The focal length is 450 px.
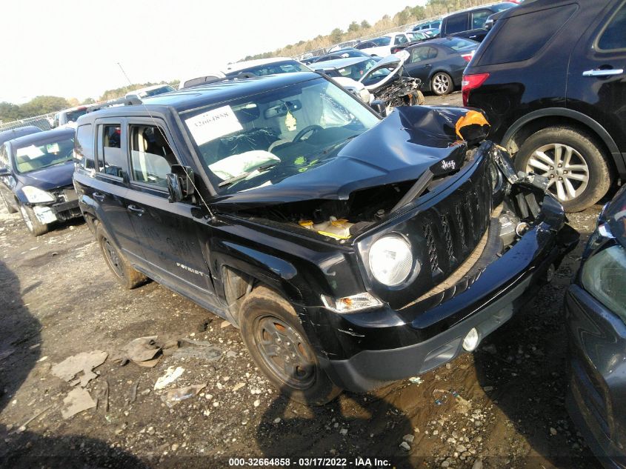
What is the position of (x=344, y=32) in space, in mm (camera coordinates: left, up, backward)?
(-4262, 26962, -59625)

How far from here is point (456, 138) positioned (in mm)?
2979

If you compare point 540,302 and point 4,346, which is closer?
point 540,302

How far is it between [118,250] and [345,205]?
124 inches

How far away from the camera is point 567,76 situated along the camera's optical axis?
13.3 feet

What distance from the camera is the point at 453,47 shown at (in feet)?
42.5

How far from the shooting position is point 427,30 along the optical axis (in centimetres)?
2491

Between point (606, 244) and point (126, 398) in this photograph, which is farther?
point (126, 398)

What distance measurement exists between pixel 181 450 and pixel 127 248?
236cm

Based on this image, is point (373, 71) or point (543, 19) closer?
point (543, 19)

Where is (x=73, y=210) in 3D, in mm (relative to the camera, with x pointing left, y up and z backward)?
(4548, 451, -8469)

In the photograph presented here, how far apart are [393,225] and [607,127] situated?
9.35 feet

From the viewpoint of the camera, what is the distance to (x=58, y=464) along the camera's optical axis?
2889mm

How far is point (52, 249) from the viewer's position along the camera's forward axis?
25.5ft

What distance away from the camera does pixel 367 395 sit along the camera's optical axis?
2855 mm

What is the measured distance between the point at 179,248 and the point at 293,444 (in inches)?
64.8

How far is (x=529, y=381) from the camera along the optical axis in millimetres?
2650

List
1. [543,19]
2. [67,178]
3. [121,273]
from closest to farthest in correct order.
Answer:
1. [543,19]
2. [121,273]
3. [67,178]

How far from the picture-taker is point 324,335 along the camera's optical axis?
7.53ft

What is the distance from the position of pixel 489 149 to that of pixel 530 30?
2006 millimetres

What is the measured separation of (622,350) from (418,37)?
79.9 feet

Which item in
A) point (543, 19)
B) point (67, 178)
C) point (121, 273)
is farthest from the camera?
point (67, 178)

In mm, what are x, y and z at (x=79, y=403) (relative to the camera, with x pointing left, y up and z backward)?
(1809, -1310, -3455)
